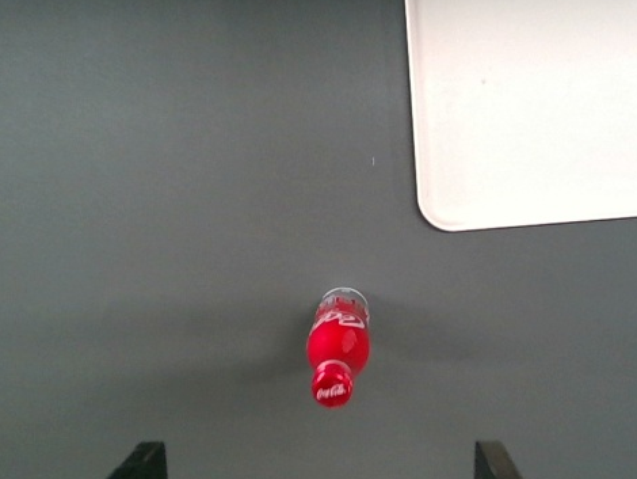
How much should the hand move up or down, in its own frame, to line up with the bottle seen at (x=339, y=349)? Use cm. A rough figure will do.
4 cm down
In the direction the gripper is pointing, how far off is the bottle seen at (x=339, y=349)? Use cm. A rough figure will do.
24 cm
